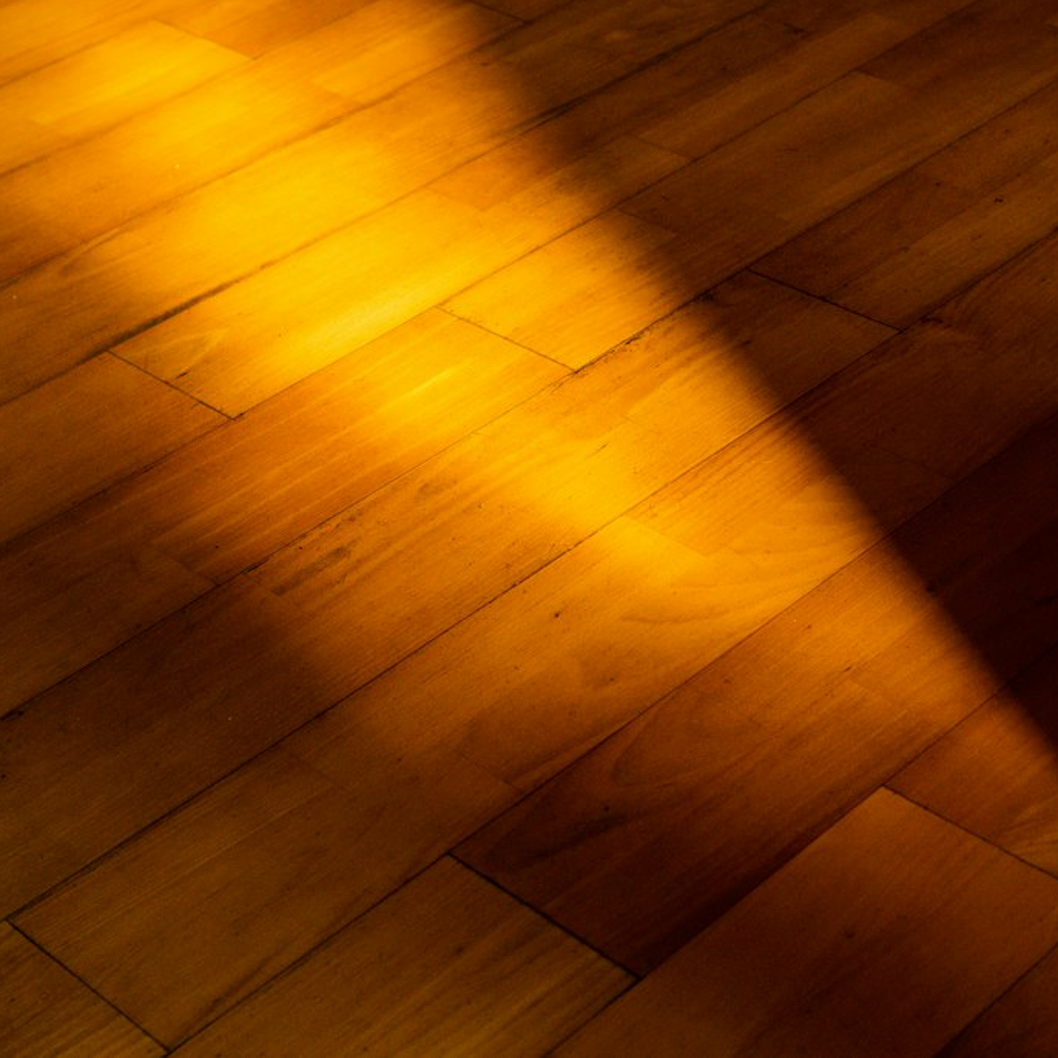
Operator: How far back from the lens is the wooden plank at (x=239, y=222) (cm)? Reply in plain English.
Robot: In camera coordinates, the wooden plank at (x=239, y=222) has a depth of 181.0 cm.
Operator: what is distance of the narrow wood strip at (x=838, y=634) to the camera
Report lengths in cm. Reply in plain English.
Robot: From the viewpoint of this photo, the narrow wood strip at (x=838, y=634) is 146.0 cm away.
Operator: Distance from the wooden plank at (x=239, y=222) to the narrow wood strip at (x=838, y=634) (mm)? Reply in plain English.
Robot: The wooden plank at (x=239, y=222) lies at a distance from the narrow wood strip at (x=838, y=634) of about 520 mm.
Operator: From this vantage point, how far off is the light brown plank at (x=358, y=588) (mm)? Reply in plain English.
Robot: The depth of the light brown plank at (x=358, y=588) is 1516 mm.
